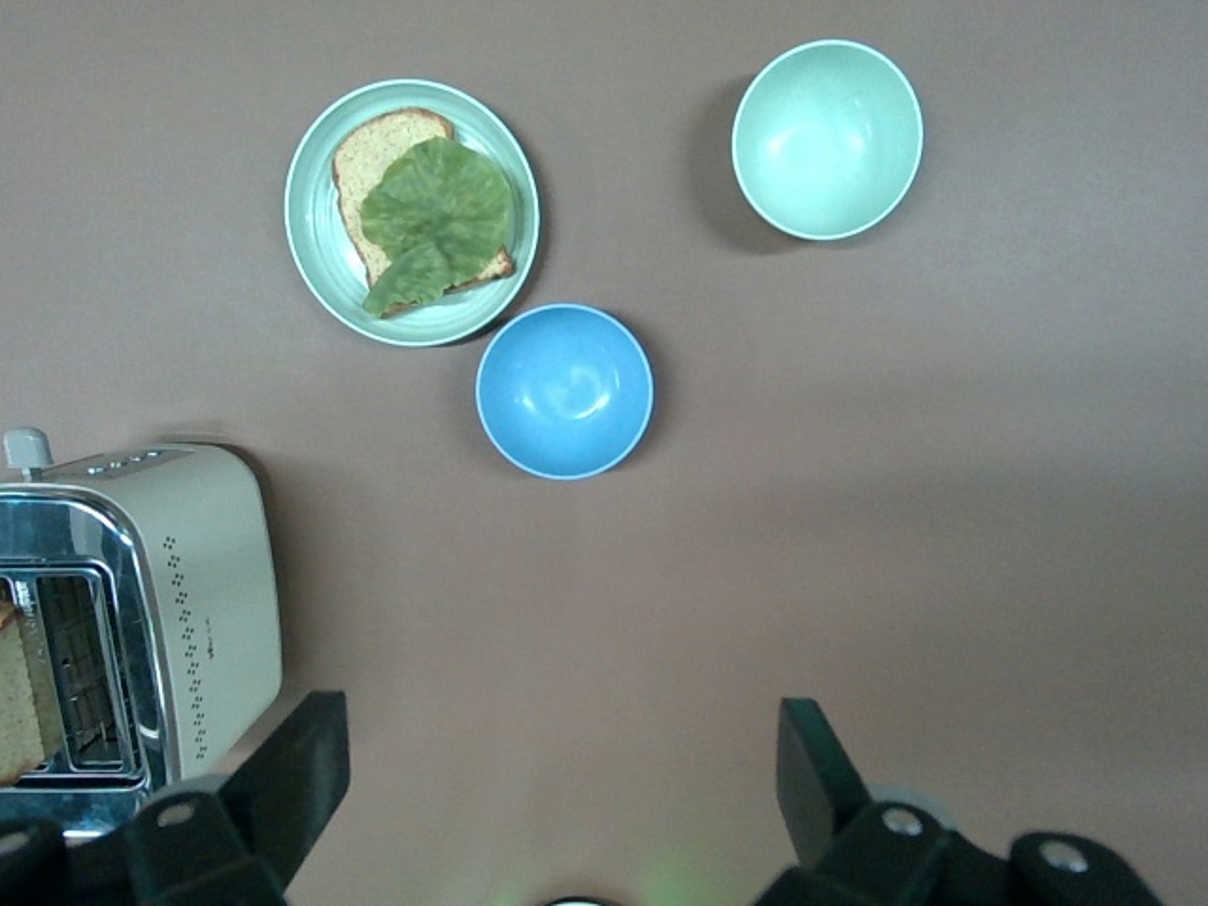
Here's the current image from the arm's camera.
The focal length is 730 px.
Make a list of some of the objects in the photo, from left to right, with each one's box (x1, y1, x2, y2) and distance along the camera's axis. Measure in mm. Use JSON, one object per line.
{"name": "white chrome toaster", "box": [0, 428, 281, 836], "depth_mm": 468}
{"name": "mint green plate", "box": [285, 79, 540, 347], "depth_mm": 584}
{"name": "bread slice", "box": [332, 108, 515, 289], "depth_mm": 559}
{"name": "green lettuce leaf", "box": [361, 138, 512, 315], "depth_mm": 558}
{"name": "blue bowl", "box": [476, 302, 653, 479], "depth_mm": 601}
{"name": "mint green bowl", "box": [732, 40, 923, 240], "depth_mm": 556}

